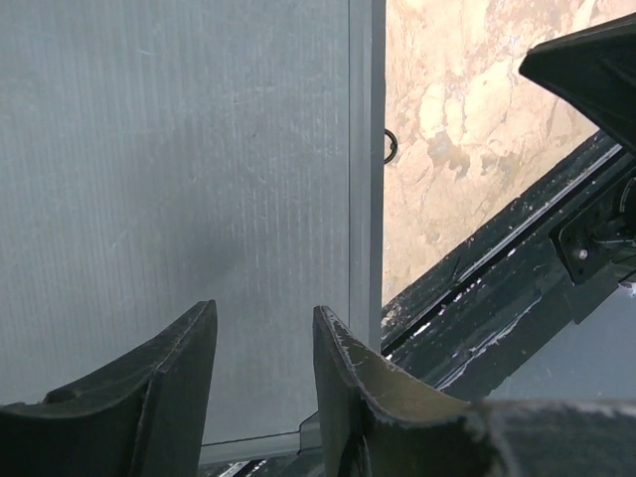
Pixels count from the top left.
Input: Depth order question: does the spot at (x=356, y=171) come after the spot at (x=426, y=235) going away from the camera? Return a boolean.
Output: false
Input: Say the depth of the spot at (x=290, y=188).
Output: Along the camera's viewing axis, the spot at (x=290, y=188) is 18.9 cm out.
Input: Could you estimate how far the spot at (x=373, y=146) is from the camera?
Output: The distance from the camera to the spot at (x=373, y=146) is 19.7 cm.
Input: How far does the camera sit from the spot at (x=190, y=145)?
Output: The spot at (x=190, y=145) lies at roughly 17.4 cm from the camera.
